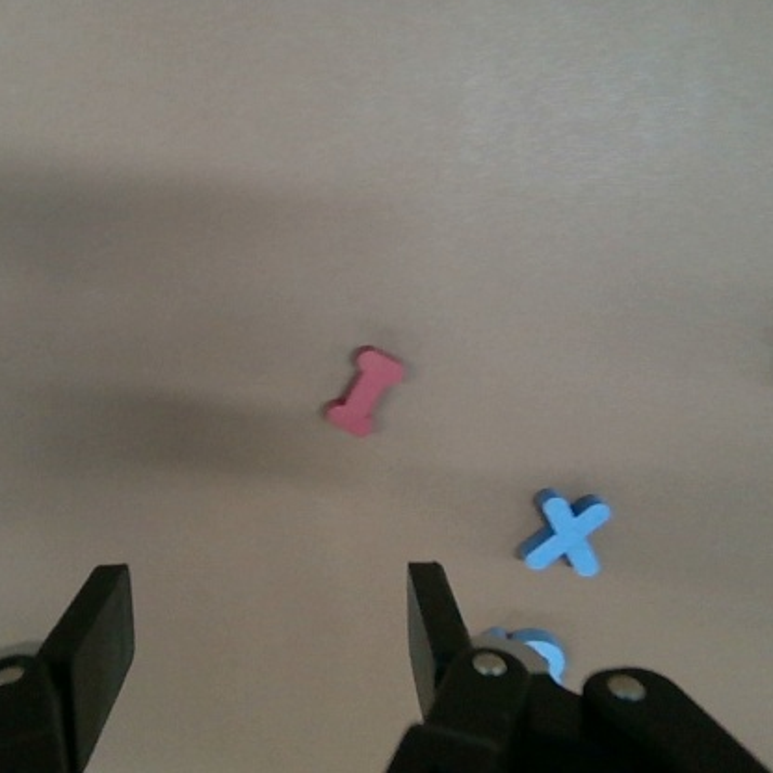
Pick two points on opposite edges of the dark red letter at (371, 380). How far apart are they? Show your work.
Physical span ≈ 3.1 cm
Edges: (345, 428), (386, 353)
Apparent span = √((386 - 345)² + (428 - 353)²) = 85 px
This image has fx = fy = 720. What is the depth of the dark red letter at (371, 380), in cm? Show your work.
Depth = focal length × physical span / apparent span = 720 × 3.1 / 85 = 26.3 cm
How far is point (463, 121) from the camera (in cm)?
24.4
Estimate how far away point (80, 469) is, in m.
0.28
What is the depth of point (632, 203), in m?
0.25
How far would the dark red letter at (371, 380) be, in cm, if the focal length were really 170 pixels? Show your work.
Depth = focal length × physical span / apparent span = 170 × 3.1 / 85 = 6.2 cm
